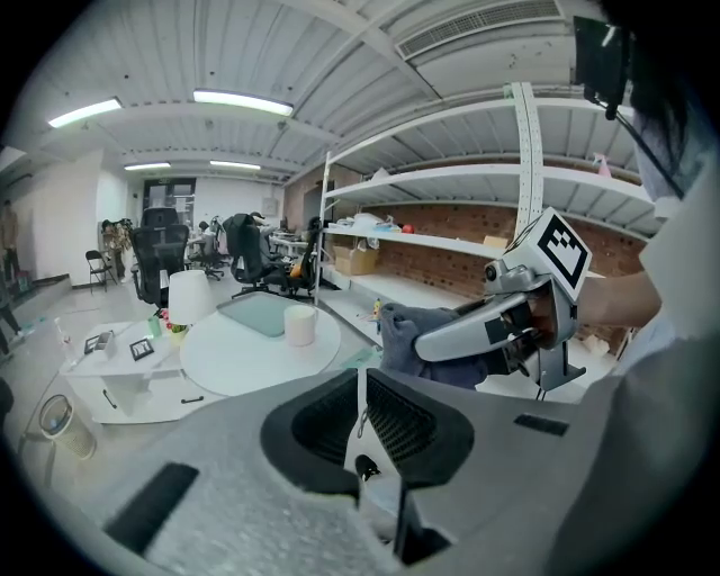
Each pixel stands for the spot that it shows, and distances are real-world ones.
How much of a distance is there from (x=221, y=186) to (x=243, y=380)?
19.587ft

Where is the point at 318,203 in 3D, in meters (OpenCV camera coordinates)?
(-0.635, -1.303, 2.459)

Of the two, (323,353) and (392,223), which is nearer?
(323,353)

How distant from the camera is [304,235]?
10.695 ft

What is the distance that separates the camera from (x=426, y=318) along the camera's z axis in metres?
0.152

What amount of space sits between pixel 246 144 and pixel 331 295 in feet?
12.913

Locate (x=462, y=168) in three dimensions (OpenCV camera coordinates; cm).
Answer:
(55.5, -63.7, 72.1)

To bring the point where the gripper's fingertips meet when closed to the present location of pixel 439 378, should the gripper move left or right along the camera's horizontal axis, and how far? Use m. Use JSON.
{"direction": "right", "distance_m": 0.065}

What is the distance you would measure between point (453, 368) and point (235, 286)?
307.6 cm

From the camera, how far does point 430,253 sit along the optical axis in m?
1.598

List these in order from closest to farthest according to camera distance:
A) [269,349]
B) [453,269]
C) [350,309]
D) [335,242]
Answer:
[269,349], [453,269], [350,309], [335,242]

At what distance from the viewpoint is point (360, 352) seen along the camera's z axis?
142.6 cm

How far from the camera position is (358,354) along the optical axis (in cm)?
139.2

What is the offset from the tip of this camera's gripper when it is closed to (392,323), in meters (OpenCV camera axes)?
(0.022, -0.019, 0.042)

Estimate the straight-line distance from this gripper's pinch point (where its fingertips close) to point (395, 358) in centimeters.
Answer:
4.3

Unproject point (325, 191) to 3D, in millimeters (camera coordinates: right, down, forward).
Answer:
(-415, -1156, 1897)

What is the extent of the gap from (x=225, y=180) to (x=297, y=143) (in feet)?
9.059

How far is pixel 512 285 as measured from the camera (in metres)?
0.128

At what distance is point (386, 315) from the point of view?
159 millimetres

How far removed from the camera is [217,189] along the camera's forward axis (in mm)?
3654

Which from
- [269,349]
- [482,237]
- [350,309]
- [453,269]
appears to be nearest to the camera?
[269,349]

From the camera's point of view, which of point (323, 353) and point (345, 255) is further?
point (345, 255)

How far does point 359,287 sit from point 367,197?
49.02 inches

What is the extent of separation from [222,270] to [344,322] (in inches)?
116.47

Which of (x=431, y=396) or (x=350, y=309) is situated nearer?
(x=431, y=396)

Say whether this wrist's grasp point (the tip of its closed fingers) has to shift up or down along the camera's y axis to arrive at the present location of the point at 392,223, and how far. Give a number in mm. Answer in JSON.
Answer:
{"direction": "up", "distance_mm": 544}

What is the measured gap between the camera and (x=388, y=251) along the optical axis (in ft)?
6.594
